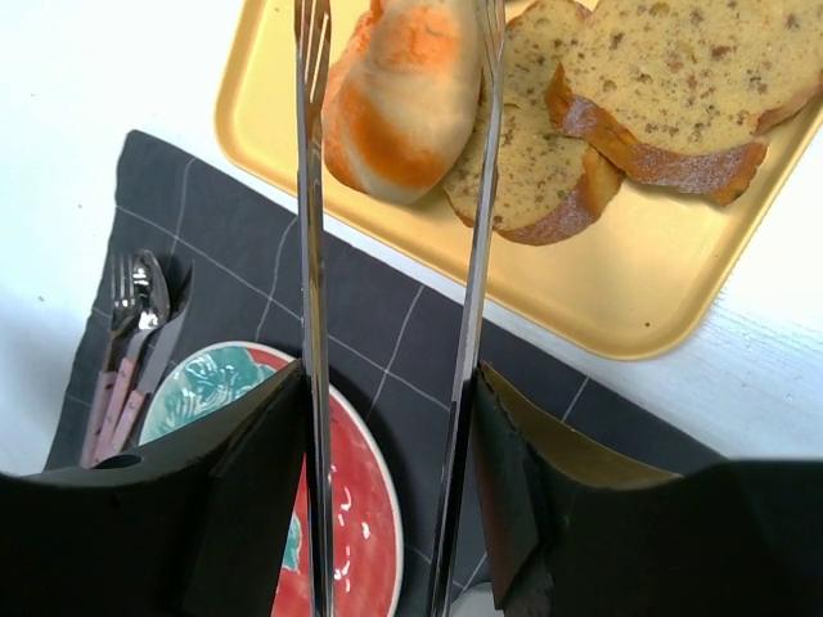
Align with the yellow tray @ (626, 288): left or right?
Right.

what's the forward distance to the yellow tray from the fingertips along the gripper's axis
2.9 inches.

